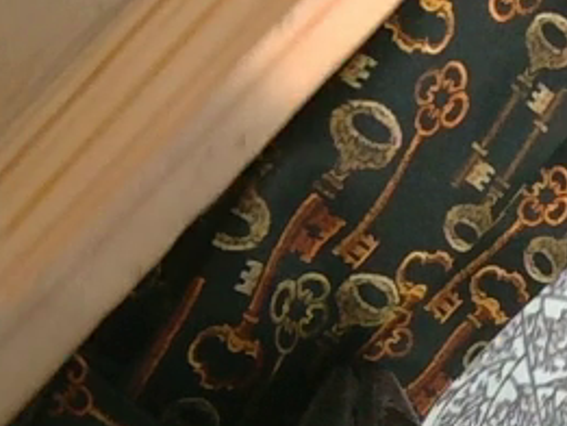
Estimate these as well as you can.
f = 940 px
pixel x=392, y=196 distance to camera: 130 mm.
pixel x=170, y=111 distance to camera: 84 mm.
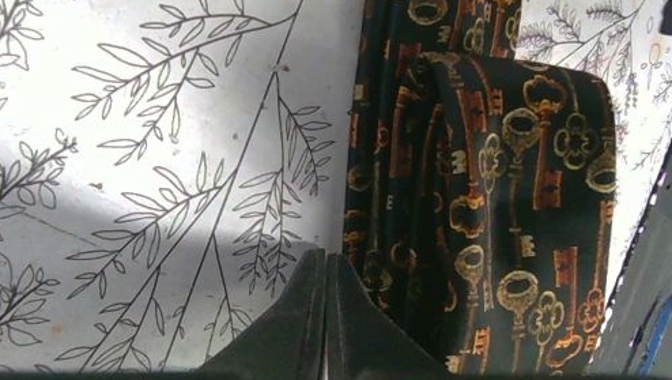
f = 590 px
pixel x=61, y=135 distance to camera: 110 mm.
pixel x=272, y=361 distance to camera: 79 mm.
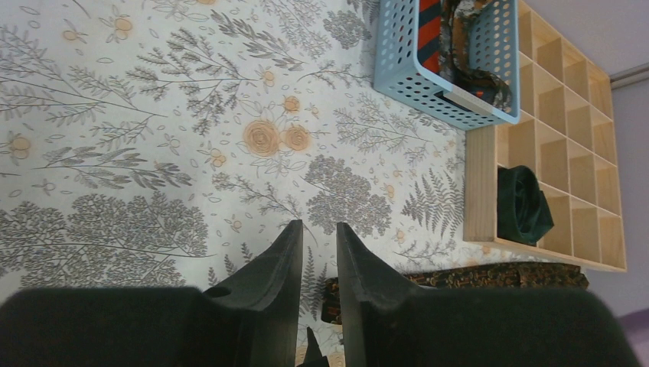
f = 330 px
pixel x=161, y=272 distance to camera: 280 mm.
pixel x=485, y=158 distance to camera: 487 mm.
